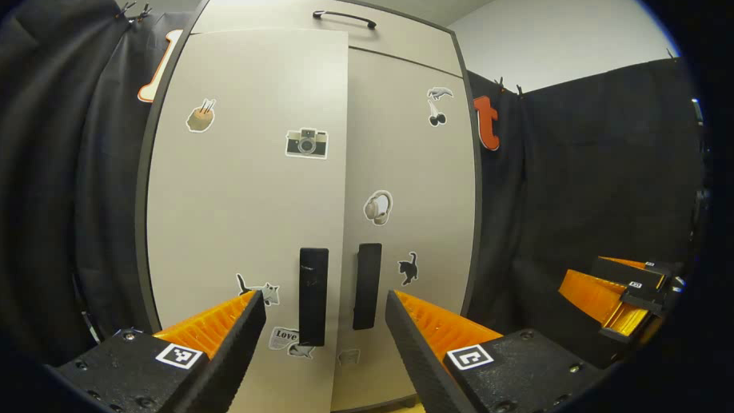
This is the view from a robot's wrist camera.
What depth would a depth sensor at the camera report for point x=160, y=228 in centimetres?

22 cm.

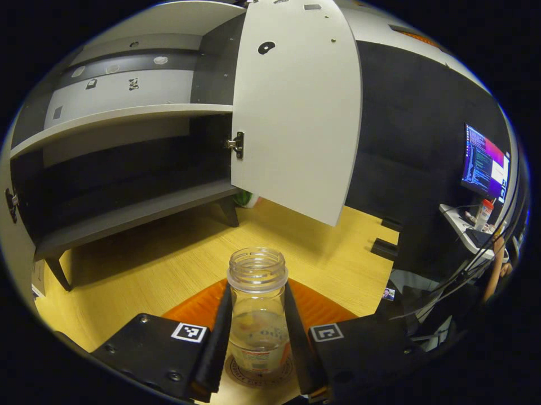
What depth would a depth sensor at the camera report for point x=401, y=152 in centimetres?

78 cm.

